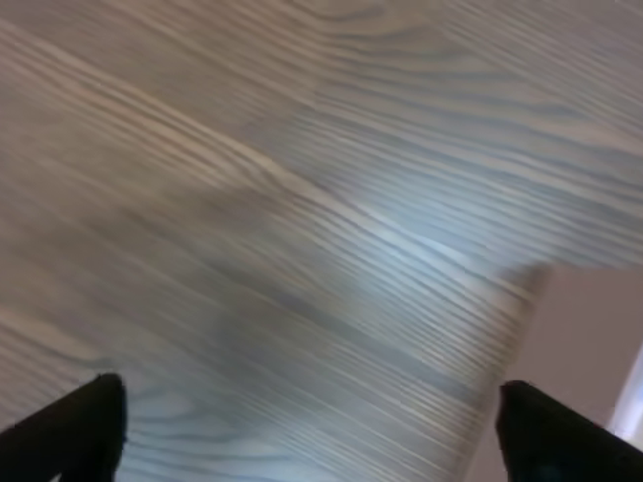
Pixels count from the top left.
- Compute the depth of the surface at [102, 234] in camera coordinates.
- Looks like 27.7 centimetres.
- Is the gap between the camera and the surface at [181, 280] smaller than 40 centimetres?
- yes
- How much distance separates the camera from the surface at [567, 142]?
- I'd say 28.3 centimetres.
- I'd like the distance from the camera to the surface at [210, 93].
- About 28.0 centimetres from the camera.
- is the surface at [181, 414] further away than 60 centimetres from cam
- no
